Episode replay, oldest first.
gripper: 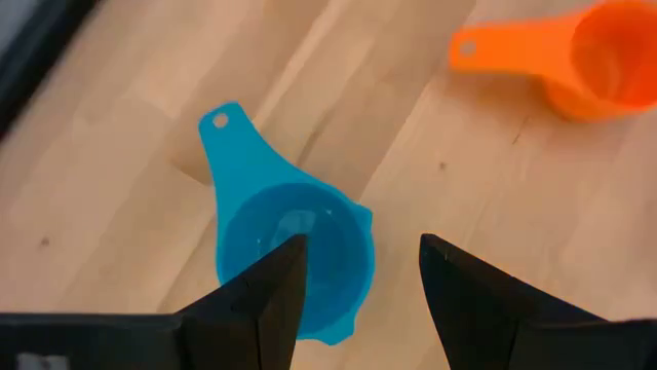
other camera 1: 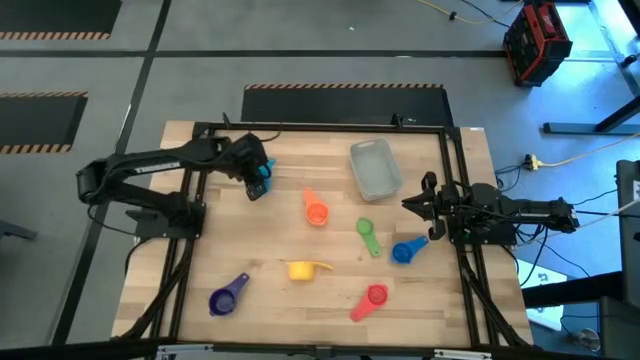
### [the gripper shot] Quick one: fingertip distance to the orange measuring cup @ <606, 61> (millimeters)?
236 mm

